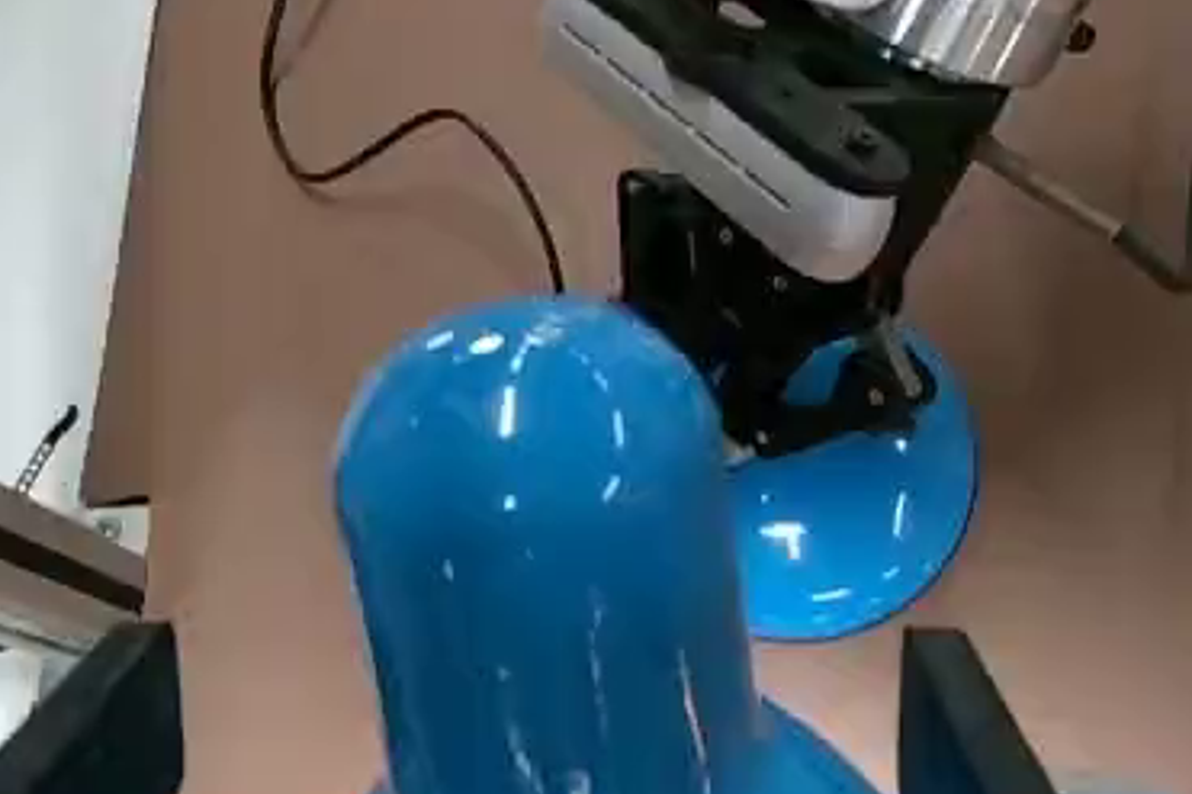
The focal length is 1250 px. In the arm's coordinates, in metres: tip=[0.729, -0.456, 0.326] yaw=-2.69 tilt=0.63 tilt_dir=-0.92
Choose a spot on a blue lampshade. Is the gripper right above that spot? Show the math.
Blue lampshade: at (547, 609)
Going straight down, the gripper lands at: (547, 646)
Gap right in the picture ≈ 0.002 m
Gap up in the picture ≈ 0.002 m
Picture right, in the arm's axes = (cos(yaw), sin(yaw)) = (cos(-2.69), sin(-2.69)) = (-0.900, -0.436)
Picture up, in the arm's axes = (-sin(yaw), cos(yaw)) = (0.436, -0.900)
Move = gap right * picture right + gap up * picture up = 0.002 * (-0.900, -0.436) + 0.002 * (0.436, -0.900) = (-0.001, -0.003) m
New position = tip + move = (0.729, -0.456) + (-0.001, -0.003) = (0.728, -0.459) m
Distance to move = sqrt((-0.001)^2 + (-0.003)^2) = 0.003 m
Lined up (within 0.02 m)? 0.003 < 0.02, so yes
